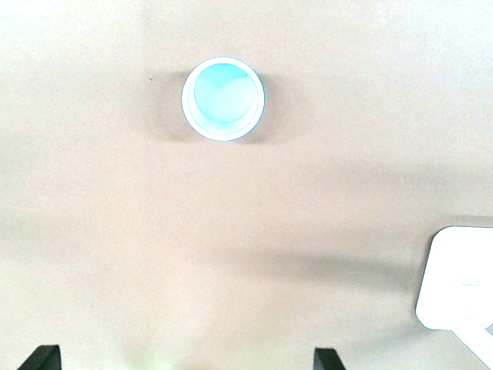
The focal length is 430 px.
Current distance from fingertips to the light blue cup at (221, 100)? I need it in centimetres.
45 cm away.
